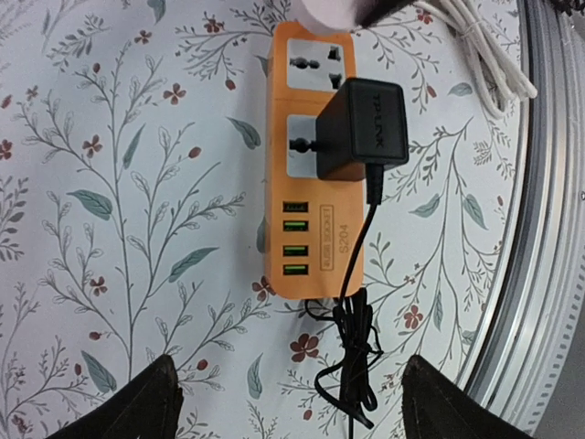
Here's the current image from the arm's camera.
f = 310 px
Is the arm lined up on the black adapter seen at [362, 132], give or take 5 cm?
No.
In the left-right direction, how far is the pink round socket seen at [324, 17] from the fingers? [cm] Reply in plain English.
Roughly 1.4 cm to the right for the pink round socket seen at [324, 17].
wrist view, fingers at the pink round socket seen at [324, 17], up or down? Reply in plain English.
Nudge it up.
What depth would a depth sensor at the camera report for the pink round socket seen at [324, 17]? [cm] Reply in plain English.
The depth is 11.4 cm.
